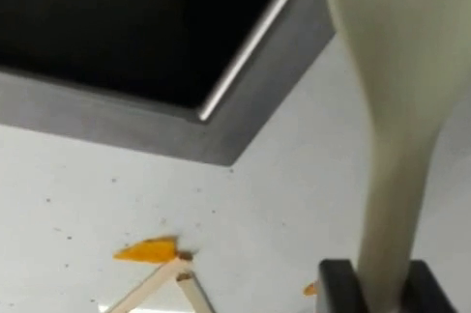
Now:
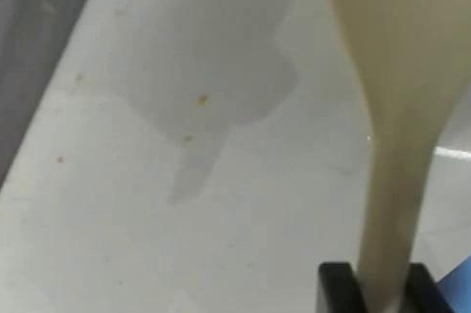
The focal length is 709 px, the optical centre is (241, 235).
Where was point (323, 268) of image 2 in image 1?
on the gripper
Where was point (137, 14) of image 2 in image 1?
out of view
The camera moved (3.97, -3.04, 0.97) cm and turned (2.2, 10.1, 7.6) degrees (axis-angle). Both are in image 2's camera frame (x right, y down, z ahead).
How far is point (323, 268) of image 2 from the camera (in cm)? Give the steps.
In image 1: it moves with the camera, so can't triangulate
Depth ≈ 16.4 cm
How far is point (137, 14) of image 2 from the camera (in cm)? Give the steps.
In image 1: out of view, so can't triangulate
Depth ≈ 13.5 cm
